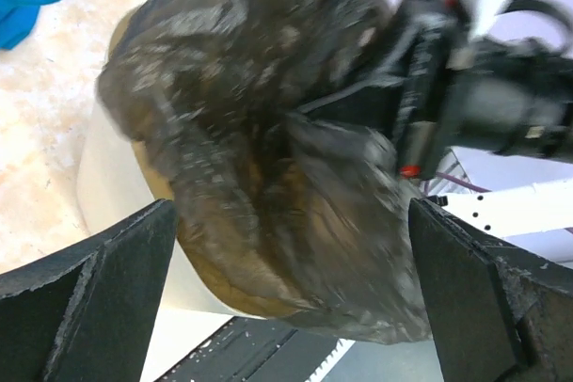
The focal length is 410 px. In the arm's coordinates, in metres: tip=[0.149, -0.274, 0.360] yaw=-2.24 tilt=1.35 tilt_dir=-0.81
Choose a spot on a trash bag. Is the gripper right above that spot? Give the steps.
Trash bag: pixel (253, 28)
Spot straight below the gripper: (207, 249)
Gap right in the picture ≈ -0.008 m (as if seen from straight overhead; perspective puts the point's pixel right of the landing spot)
Gap up in the picture ≈ 0.101 m
Picture right, in the arm's axes = (cos(yaw), sin(yaw)) = (cos(-2.24), sin(-2.24)) = (-0.620, -0.784)
Picture up, in the arm's axes = (-sin(yaw), cos(yaw)) = (0.784, -0.620)
Move = gap right · picture right + gap up · picture up = -0.008 · (-0.620, -0.784) + 0.101 · (0.784, -0.620) = (0.084, -0.056) m
New position = tip + move = (0.149, -0.274) + (0.084, -0.056) = (0.233, -0.330) m
Length of the move = √(0.084² + (-0.056)²) = 0.101 m
Lined up (within 0.02 m)? 0.101 ≥ 0.02, so no
